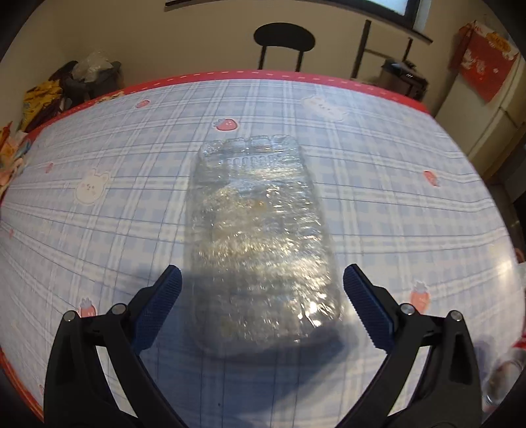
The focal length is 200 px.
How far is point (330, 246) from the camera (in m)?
0.153
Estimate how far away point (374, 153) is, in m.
0.207
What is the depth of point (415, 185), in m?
0.186
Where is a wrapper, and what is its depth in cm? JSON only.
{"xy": [265, 288], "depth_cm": 13.5}
